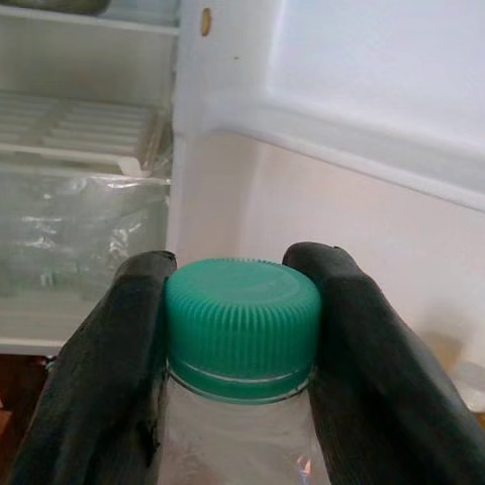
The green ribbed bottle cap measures three centimetres across.
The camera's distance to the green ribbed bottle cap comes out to seven centimetres.
